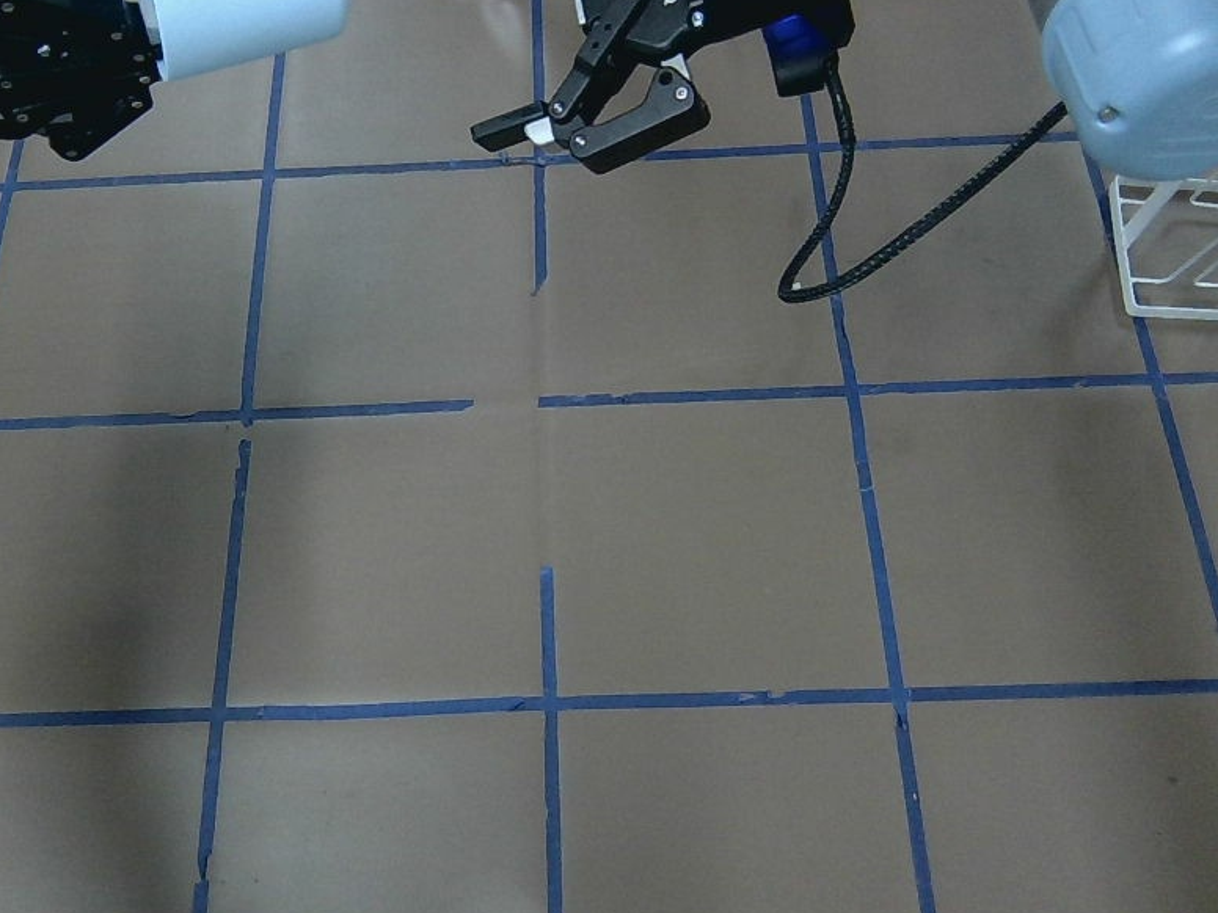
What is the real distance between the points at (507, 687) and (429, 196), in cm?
44.1
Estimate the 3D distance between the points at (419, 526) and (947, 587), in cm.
39.5
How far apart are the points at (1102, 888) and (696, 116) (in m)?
0.59
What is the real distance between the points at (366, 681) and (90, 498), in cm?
27.2
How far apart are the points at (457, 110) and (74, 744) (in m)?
0.62
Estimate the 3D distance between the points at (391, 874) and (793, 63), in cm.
57.0
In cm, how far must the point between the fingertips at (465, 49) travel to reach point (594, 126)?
8.6
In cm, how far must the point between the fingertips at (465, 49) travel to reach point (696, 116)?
11.9
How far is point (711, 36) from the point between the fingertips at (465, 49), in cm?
11.9
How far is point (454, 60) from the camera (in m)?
1.04
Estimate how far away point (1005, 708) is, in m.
0.77
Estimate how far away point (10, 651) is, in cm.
82.5
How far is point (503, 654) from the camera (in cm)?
80.2
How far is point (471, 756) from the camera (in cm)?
77.3
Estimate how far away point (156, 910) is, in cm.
74.2
